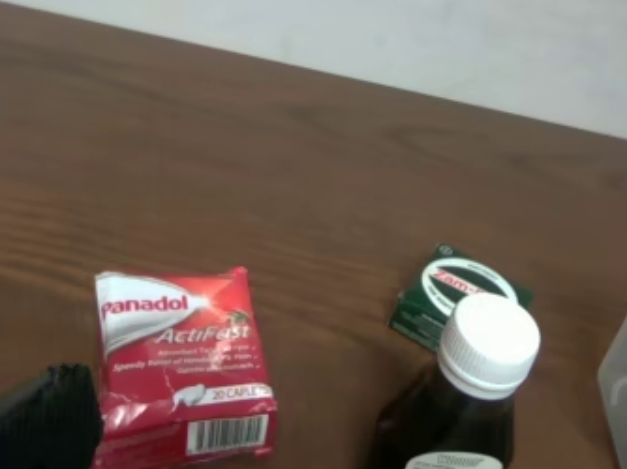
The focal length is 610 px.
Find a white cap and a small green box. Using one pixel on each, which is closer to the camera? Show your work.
White cap: at (490, 332), depth: about 19.5 cm
Small green box: at (453, 276), depth: about 34.8 cm
Compare the depths: 19.5 < 34.8
Answer: white cap
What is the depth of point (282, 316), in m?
0.330
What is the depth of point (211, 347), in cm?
25.7
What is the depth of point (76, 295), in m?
0.309
